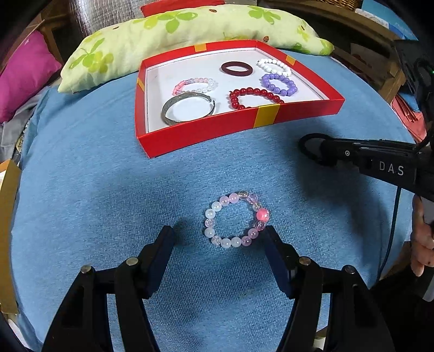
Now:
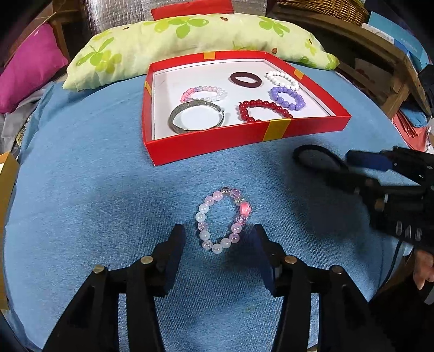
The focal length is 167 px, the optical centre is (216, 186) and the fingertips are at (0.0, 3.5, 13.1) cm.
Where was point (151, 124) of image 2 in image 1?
[144, 118]
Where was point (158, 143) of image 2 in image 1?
[150, 135]
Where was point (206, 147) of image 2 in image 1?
[197, 136]
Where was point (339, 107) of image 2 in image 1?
[332, 91]
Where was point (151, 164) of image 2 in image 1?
[146, 157]
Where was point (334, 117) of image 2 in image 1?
[327, 100]
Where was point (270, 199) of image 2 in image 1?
[262, 184]
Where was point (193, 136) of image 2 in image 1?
[184, 127]
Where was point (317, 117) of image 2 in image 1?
[308, 101]
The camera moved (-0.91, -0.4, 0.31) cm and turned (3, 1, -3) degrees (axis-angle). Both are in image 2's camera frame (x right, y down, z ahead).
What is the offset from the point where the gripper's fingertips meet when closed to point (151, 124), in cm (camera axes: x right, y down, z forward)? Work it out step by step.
Same point in image 1: (144, 118)
Lens distortion: too large to triangulate
Depth by eye ≈ 17.0 cm
Right of the camera ≈ -7.5 cm
Down from the camera ≈ -7.1 cm
Offset = (right, down, depth) − fingertips = (-7.5, -7.1, 17.0) − (0.0, 3.5, 13.1) = (-7.5, -10.6, 3.9) cm
Would the fingertips close on that exact spot? no
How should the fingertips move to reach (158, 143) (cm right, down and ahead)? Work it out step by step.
Same point in image 1: (150, 135)
Lens distortion: small
With the camera's turn undone = (150, 135) rotated by (-3, -1, 3) degrees = (150, 141)
Disparity in x = 150 − 158 = -8 px, too small to triangulate
Depth by eye ≈ 12.9 cm
Right of the camera ≈ -4.9 cm
Down from the camera ≈ -3.6 cm
Offset = (right, down, depth) − fingertips = (-4.9, -3.6, 12.9) − (0.0, 3.5, 13.1) = (-4.9, -7.1, -0.2) cm
Would the fingertips close on that exact spot? no
